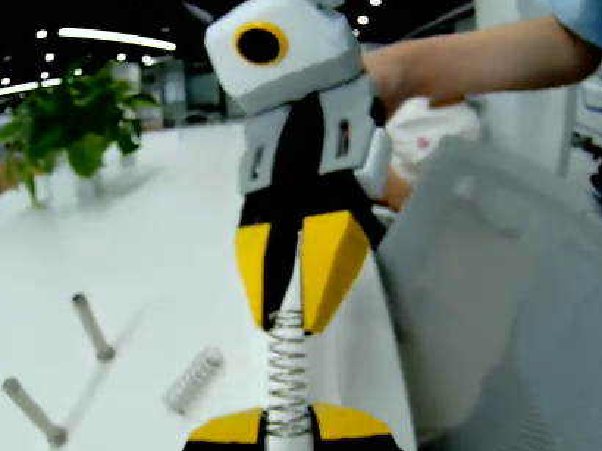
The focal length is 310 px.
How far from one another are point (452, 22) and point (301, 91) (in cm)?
506.8

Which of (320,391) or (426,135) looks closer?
(320,391)

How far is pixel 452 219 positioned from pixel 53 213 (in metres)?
0.678

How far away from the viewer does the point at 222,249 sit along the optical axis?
1.152 ft

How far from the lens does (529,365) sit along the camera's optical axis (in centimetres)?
13.8

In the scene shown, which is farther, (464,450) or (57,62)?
(57,62)

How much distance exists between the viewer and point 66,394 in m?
0.152

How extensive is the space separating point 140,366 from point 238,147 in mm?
848

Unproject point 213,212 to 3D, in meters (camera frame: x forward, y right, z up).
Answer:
(0.454, -0.130, 0.021)

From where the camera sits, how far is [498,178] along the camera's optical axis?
22.0 cm

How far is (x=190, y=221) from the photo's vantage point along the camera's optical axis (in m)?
0.427

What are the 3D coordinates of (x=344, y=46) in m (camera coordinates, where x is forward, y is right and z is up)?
(0.139, 0.023, 0.092)

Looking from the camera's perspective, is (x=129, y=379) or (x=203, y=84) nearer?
(x=129, y=379)

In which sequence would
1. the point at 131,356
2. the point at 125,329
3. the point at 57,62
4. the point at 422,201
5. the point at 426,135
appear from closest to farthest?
the point at 131,356, the point at 125,329, the point at 422,201, the point at 426,135, the point at 57,62

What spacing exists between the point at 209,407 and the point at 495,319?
197 mm

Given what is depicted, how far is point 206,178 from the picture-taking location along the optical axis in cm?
63.3

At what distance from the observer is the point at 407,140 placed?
1.002m

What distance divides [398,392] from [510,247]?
0.422 feet

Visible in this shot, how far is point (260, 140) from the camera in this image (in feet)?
0.581

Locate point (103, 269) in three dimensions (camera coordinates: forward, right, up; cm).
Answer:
(30.7, -22.9, -4.6)

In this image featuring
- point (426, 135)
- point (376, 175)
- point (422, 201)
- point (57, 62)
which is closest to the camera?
point (376, 175)

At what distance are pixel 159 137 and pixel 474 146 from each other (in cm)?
146.4

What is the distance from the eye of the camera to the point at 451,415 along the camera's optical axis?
0.158 meters
